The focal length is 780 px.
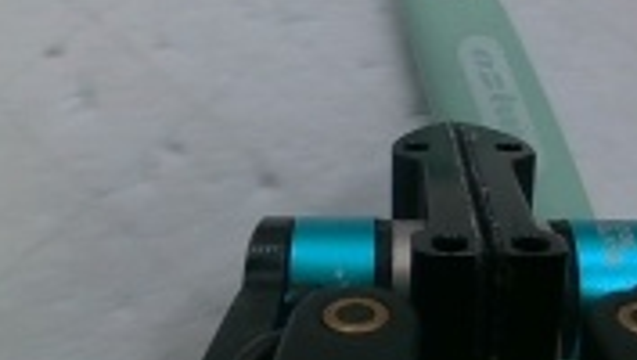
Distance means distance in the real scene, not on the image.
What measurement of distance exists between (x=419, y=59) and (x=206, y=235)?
0.132ft

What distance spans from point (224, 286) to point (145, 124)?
2.8 centimetres

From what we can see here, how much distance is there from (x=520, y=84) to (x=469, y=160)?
2.1 cm

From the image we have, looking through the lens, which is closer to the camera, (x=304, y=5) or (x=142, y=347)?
(x=142, y=347)

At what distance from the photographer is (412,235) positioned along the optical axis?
0.250 feet

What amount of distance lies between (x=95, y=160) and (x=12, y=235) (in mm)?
15

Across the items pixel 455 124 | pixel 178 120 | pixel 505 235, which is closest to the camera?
pixel 505 235

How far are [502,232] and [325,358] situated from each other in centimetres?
2.2

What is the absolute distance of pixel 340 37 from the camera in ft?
0.414

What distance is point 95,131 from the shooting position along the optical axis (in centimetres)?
11.7

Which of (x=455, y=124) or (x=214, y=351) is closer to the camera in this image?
(x=214, y=351)

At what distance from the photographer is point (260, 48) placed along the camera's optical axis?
12.4cm

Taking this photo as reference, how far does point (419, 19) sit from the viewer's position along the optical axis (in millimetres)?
120

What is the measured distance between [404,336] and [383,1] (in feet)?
0.254

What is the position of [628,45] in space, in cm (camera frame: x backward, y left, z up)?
(-12.8, -5.3, 2.3)

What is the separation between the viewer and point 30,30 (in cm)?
12.4

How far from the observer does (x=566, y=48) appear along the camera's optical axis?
127mm

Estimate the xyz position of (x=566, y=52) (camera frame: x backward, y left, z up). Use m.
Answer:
(-0.127, -0.042, 0.021)

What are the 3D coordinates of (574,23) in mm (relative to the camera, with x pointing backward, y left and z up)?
(-130, -44, 27)

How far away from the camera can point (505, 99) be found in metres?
0.103

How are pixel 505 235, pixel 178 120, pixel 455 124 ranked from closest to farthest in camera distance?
pixel 505 235 → pixel 455 124 → pixel 178 120

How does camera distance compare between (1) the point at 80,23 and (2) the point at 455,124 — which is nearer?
(2) the point at 455,124

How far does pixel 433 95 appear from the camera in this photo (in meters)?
0.109
